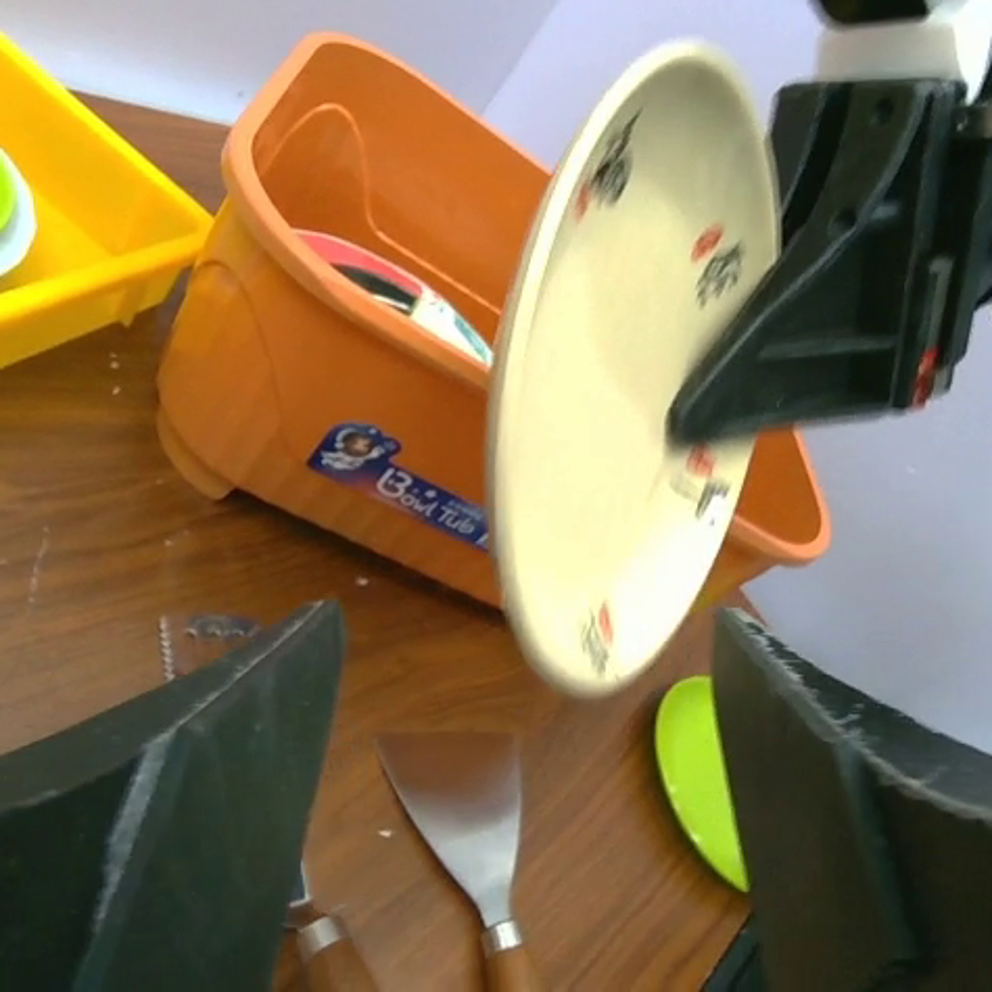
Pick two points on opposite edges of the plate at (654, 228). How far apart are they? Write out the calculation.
Physical size ≈ 14.4 cm
Opposite edges: (589, 693), (666, 44)
Size in pixels = √((666 − 589)² + (693 − 44)²) = 654 px
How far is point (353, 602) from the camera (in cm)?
44.7
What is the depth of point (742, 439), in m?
0.26
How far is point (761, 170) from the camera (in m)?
0.22
